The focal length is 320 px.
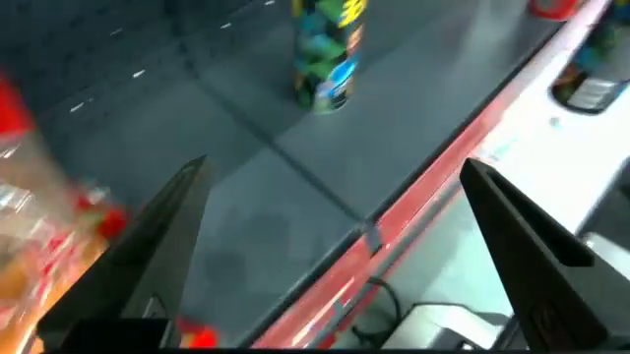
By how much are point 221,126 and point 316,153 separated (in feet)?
0.380

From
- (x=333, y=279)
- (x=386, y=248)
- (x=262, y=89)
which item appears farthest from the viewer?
(x=262, y=89)

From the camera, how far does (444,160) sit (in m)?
0.360

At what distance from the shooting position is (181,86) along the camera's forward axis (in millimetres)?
406

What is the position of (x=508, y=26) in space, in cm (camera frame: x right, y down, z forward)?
(28.9, -23.7, 48.2)

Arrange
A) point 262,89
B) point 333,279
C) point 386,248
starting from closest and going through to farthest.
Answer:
point 333,279 → point 386,248 → point 262,89

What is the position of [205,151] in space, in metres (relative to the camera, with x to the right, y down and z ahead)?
(-0.121, -0.035, 0.356)

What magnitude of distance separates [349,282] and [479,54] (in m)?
0.361

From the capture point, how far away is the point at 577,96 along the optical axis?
15.28 inches

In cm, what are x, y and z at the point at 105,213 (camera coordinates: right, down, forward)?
(-19.6, 2.8, 30.1)

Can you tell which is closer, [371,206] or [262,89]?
[371,206]

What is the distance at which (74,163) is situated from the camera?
1.130ft

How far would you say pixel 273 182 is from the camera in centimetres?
33.8

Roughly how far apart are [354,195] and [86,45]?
11.71 inches

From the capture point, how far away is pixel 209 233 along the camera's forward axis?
308mm

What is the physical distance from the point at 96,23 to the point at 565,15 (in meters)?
0.611

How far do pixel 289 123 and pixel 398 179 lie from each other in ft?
0.457

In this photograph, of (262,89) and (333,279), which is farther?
(262,89)

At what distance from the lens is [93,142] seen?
35.9cm

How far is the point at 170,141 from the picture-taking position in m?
0.362

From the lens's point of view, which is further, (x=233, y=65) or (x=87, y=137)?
(x=233, y=65)

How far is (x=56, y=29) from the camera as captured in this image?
28.3 centimetres

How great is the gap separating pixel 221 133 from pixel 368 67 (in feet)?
0.693
